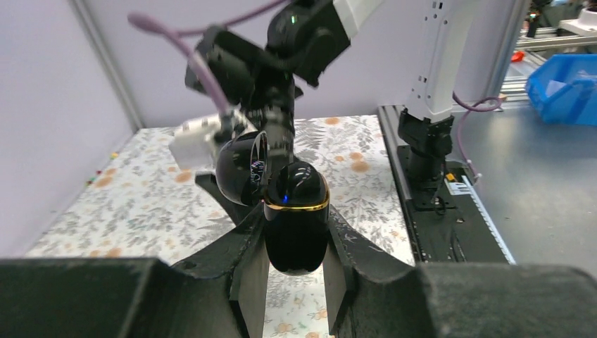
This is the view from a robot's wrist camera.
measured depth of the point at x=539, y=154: 63.1 cm
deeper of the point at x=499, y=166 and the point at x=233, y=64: The point at x=499, y=166
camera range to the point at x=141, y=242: 55.8 cm
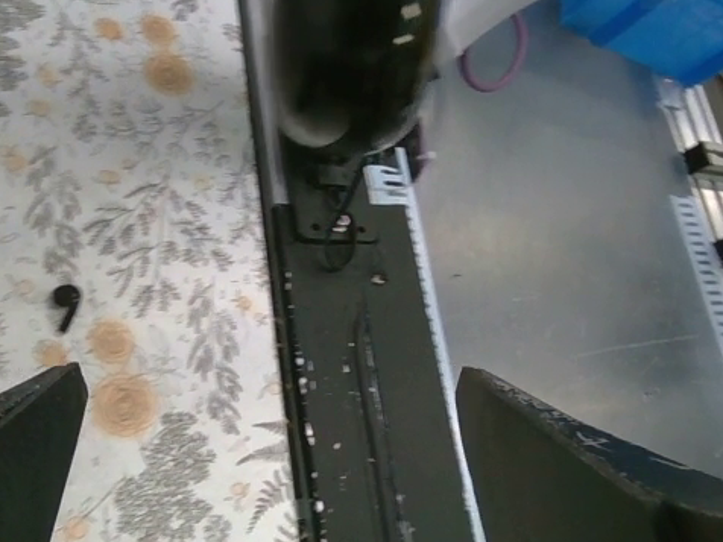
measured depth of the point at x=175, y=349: 42.3 cm
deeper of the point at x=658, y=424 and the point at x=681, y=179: The point at x=681, y=179
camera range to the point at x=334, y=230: 50.7 cm
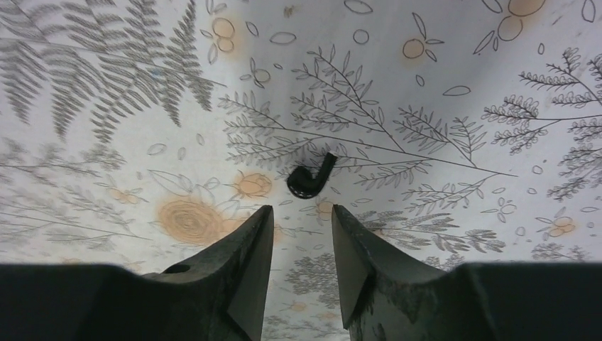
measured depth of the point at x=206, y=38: 12.7 cm
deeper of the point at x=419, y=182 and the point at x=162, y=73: The point at x=419, y=182
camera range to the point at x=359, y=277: 7.7 cm
